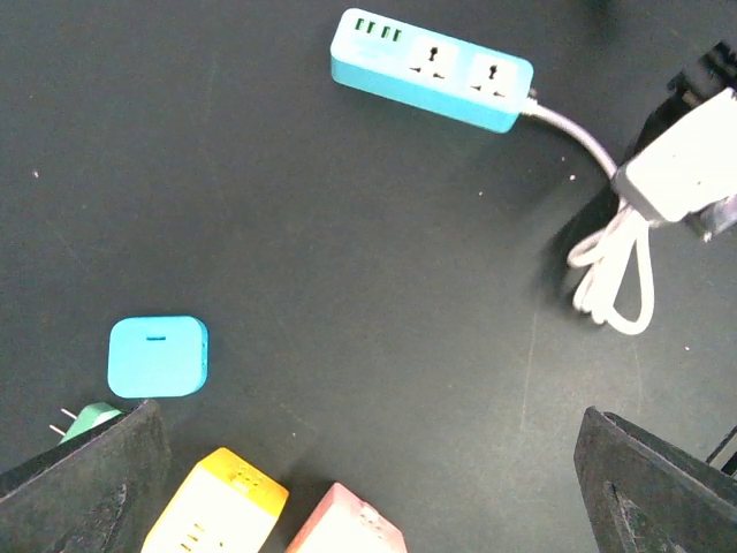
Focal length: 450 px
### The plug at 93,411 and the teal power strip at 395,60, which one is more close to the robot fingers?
The plug is nearer.

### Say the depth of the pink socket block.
264 mm.

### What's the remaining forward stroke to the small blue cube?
188 mm in the pointing direction.

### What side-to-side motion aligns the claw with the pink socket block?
That's 17 mm to the left.

